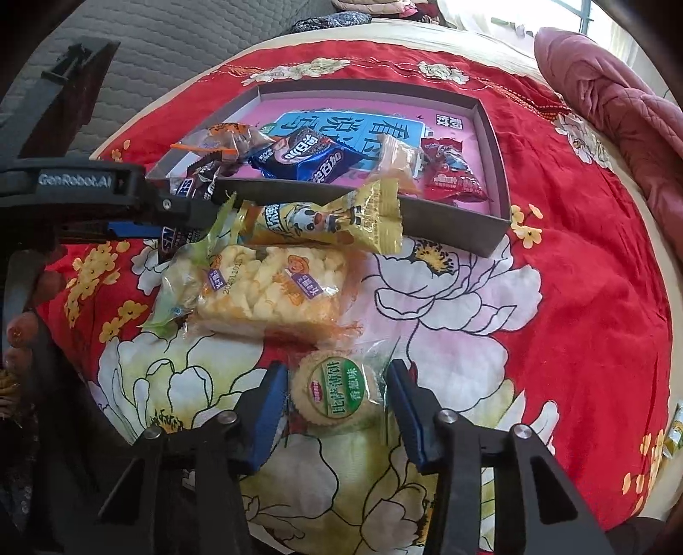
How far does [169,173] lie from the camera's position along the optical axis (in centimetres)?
20.6

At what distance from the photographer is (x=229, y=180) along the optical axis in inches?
6.13

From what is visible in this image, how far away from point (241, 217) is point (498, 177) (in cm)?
18.6

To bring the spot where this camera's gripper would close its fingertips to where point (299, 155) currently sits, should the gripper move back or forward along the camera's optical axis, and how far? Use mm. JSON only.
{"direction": "forward", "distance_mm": 39}

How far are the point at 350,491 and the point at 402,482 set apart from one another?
0.02 m

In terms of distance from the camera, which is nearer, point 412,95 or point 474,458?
point 474,458

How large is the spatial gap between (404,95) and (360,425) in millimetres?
338

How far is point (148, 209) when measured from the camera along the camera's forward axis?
0.10 metres

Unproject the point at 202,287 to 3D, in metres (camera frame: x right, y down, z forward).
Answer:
(-0.073, -0.006, 0.128)

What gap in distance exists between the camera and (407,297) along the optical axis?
140 mm

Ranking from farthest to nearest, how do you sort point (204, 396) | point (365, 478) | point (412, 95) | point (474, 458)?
point (412, 95) → point (204, 396) → point (365, 478) → point (474, 458)

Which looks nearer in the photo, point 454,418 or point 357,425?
point 454,418

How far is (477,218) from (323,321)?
0.10 meters

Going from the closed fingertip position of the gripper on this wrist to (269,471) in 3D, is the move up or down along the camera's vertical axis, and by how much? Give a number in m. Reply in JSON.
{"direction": "down", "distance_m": 0.045}

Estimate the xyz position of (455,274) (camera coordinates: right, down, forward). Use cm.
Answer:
(6.9, -1.4, 14.4)

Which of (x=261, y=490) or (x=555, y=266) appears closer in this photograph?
(x=261, y=490)

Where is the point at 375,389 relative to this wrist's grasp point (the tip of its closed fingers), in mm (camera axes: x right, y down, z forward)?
(15, 2, -23)

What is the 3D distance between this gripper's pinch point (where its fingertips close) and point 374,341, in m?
0.02

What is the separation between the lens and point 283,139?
173 millimetres

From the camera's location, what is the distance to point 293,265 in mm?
128

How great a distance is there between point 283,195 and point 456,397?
5.97 inches

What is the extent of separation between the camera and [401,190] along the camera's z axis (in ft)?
0.53

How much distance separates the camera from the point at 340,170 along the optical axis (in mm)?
183

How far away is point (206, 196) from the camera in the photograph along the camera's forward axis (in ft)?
0.48

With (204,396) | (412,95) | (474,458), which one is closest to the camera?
(474,458)

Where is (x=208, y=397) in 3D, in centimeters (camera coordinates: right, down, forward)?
(-6.8, 5.2, 11.9)
